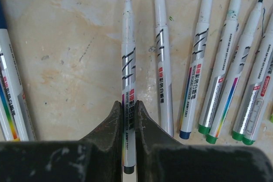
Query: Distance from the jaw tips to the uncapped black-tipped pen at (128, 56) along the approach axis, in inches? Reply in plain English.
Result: The forward offset of the uncapped black-tipped pen at (128, 56) from the gripper's fingertips along the tool axis is 0.7 inches.
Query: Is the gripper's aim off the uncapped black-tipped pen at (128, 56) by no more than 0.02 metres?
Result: Nope.
